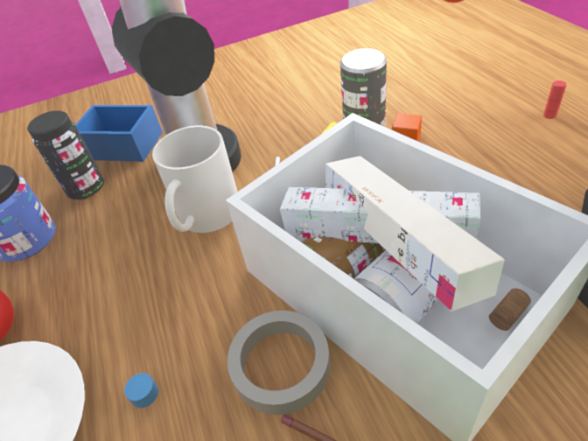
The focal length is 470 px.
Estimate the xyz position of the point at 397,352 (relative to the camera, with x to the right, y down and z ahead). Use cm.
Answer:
(8.7, 11.1, 39.4)

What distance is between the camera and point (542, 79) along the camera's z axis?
0.792 metres

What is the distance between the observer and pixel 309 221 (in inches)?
19.23

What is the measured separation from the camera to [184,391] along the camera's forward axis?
47.7 cm

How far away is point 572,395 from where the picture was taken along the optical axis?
429 mm

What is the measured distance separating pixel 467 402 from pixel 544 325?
9.5 centimetres

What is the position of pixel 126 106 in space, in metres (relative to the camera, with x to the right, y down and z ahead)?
(-0.283, -0.193, 0.788)

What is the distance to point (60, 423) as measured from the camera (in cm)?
45.8

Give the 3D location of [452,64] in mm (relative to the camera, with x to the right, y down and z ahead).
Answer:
(291, -286, 861)

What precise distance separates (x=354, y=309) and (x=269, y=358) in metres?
0.133

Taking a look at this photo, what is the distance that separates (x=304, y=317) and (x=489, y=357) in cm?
18.6

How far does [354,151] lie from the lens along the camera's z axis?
60.0cm

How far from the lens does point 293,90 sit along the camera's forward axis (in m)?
0.865

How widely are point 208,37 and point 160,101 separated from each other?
0.360ft

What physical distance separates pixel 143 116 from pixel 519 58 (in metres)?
0.668

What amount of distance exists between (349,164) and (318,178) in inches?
2.48

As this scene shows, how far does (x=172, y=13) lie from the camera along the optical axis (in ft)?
1.799

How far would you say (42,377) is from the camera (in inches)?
19.62
